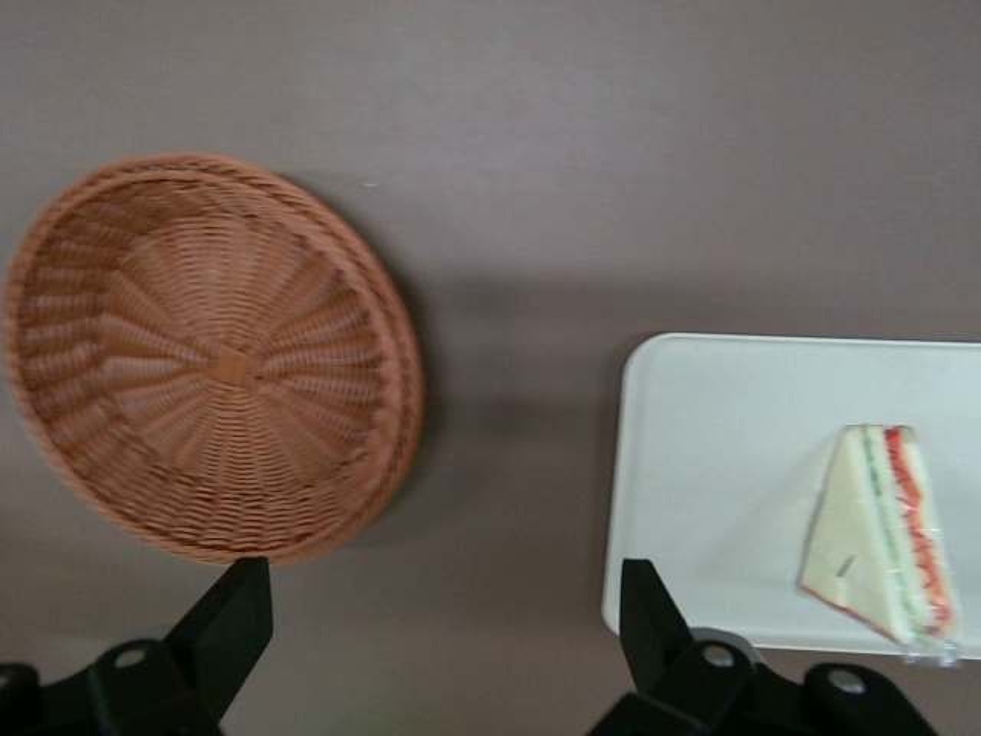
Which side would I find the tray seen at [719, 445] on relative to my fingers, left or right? I'm going with right.
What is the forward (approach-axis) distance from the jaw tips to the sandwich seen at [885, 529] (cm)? Roughly 22 cm.
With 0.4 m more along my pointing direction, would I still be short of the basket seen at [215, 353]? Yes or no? no
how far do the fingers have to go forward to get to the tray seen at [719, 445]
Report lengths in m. The tray seen at [719, 445] is 0.28 m ahead.
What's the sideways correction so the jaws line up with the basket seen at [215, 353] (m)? Best guess: 0.19 m to the left.
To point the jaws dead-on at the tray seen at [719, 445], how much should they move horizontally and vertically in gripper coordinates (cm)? Aligning the claw with the tray seen at [719, 445] in the tool frame takes 18 cm to the right and 5 cm down.
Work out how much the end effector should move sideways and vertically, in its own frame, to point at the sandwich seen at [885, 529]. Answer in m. Move 0.28 m to the right and 0.09 m down.
